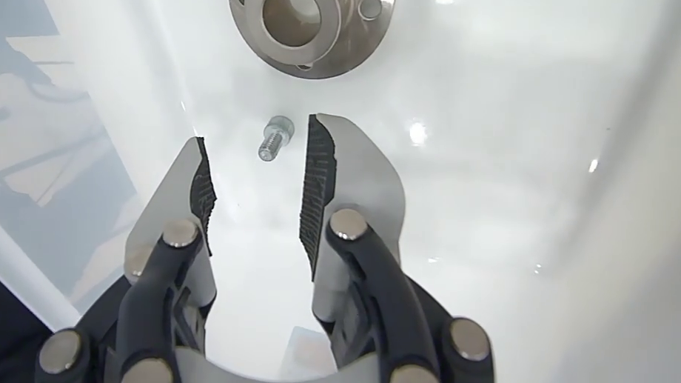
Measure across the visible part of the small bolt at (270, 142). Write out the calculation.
Real span ≈ 2.2 cm
Opposite edges: (260, 158), (288, 118)
Span in the image = √((288 − 260)² + (158 − 118)²) = 49 px
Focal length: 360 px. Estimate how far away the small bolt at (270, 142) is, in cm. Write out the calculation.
Distance = focal length × real span ÷ span in the image = 360 × 2.2 ÷ 49 = 16.2 cm
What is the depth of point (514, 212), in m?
0.149
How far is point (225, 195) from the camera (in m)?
0.206
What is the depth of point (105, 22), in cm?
15.3
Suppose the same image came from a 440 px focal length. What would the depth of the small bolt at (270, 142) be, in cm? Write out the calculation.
Distance = focal length × real span ÷ span in the image = 440 × 2.2 ÷ 49 = 19.8 cm
